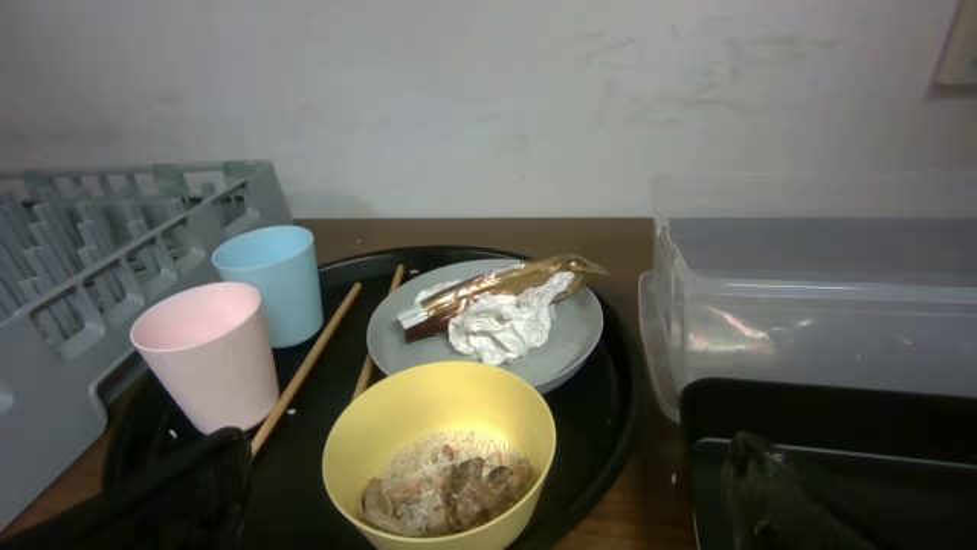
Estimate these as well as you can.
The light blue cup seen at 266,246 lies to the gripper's left.
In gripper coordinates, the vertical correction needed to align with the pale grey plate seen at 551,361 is 14.3 centimetres down.
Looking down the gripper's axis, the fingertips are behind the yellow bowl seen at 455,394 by 17.6 centimetres.
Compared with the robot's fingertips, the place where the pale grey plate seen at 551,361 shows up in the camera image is higher.
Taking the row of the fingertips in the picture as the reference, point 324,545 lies below it.
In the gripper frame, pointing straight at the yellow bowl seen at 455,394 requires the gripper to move down.
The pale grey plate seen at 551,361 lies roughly 28.4 centimetres from the fingertips.
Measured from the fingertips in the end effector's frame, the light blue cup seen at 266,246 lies 18.9 centimetres left, 8.4 centimetres down and 32.2 centimetres forward.
